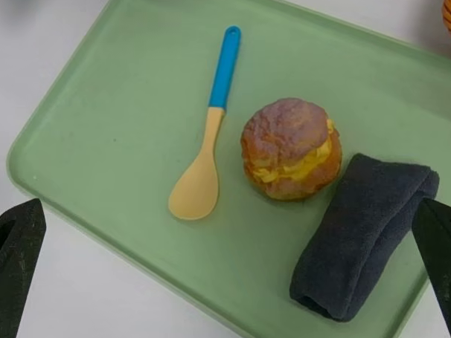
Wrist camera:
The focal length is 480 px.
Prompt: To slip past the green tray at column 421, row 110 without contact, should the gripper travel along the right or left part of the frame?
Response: left

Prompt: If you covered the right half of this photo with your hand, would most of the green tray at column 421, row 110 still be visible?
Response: no

